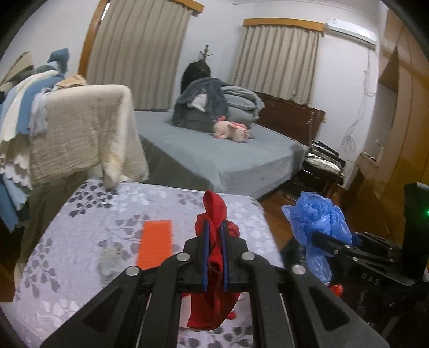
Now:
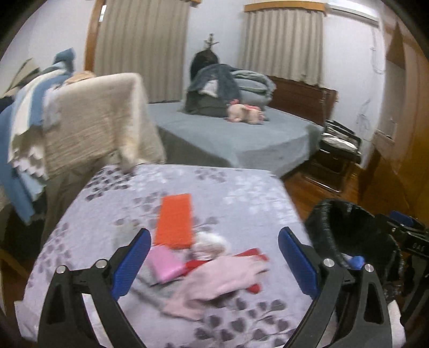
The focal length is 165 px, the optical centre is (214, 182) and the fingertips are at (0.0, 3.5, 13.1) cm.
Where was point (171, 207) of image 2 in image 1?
[152, 233]
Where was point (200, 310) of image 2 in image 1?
[180, 334]
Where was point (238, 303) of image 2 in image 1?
[214, 328]
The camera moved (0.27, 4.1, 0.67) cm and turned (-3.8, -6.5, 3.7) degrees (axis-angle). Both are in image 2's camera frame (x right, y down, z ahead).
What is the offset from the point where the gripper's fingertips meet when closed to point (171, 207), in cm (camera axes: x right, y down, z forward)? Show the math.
Same point in image 1: (152, 233)
Lens distortion: too large to triangulate
Depth by eye ~ 32.3 cm
Right of the camera ~ -8.6 cm
Down from the camera ~ 5.1 cm
From the fingertips = (right, down, depth) - fingertips = (-8.6, 5.1, 32.3) - (0.0, 3.5, 13.1) = (-8.6, 1.6, 19.2) cm
Is that point where the fingertips would close? no
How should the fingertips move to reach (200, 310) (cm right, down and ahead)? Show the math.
Same point in image 1: (180, 334)
Lens distortion: too large to triangulate
Depth by eye ~ 16.1 cm
Right of the camera ~ -1.8 cm
Down from the camera ~ 16.3 cm
From the fingertips = (right, down, depth) - fingertips = (-1.8, 16.3, 16.1) - (0.0, 3.5, 13.1) = (-1.8, 12.8, 3.0) cm
Is that point where the fingertips would close? no
